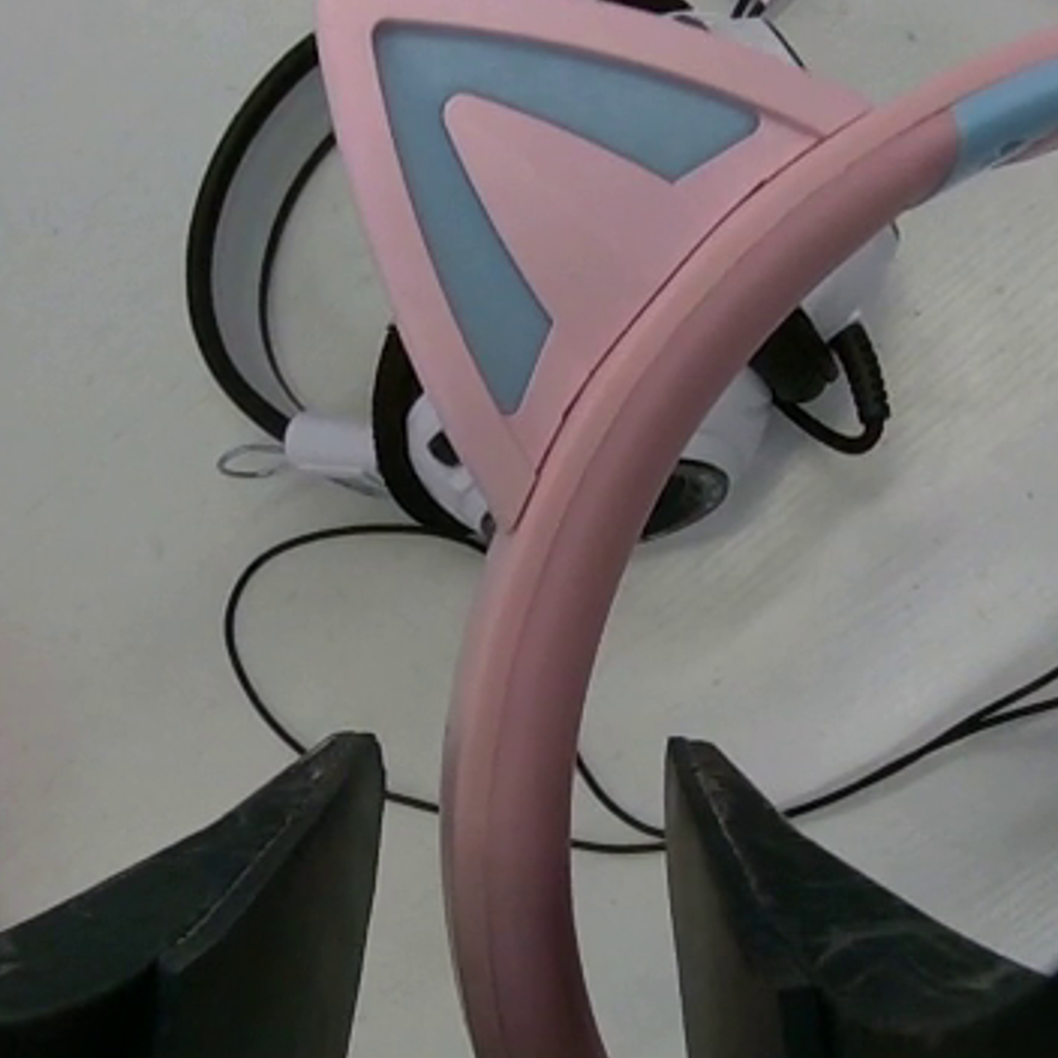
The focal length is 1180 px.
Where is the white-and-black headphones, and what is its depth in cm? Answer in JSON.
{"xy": [398, 455], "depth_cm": 30.9}
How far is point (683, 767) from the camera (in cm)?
13.0
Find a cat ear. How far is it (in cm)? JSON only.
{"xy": [545, 145], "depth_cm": 11.0}
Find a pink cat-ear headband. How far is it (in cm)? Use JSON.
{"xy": [599, 190], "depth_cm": 11.0}
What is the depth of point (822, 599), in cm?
35.2
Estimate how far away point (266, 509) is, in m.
0.40
